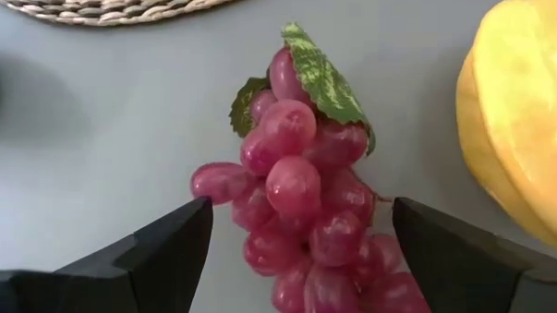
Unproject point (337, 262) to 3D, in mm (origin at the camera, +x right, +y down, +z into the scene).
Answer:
(19, 34, 94)

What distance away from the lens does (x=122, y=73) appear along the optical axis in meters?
0.169

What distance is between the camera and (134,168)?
6.26 inches

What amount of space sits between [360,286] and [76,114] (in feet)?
0.565

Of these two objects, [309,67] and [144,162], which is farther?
[144,162]

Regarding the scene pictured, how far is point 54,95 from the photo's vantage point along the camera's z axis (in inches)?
6.78

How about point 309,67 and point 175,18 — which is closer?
point 309,67

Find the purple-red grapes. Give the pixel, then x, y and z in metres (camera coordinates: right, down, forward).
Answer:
(302, 200), at (0.007, 0.013, 0.086)

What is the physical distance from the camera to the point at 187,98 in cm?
16.2

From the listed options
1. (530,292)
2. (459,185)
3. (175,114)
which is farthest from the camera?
(175,114)

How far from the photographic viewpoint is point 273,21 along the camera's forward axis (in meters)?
0.163

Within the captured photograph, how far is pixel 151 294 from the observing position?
6.5cm

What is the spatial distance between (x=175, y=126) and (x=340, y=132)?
0.099m

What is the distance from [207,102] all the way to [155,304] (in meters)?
0.113

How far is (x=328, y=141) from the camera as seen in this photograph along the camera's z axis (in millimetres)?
98

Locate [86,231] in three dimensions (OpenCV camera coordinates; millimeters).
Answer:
(-102, 40, 156)

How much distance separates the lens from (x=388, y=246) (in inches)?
4.35

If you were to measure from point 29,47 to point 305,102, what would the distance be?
186 mm
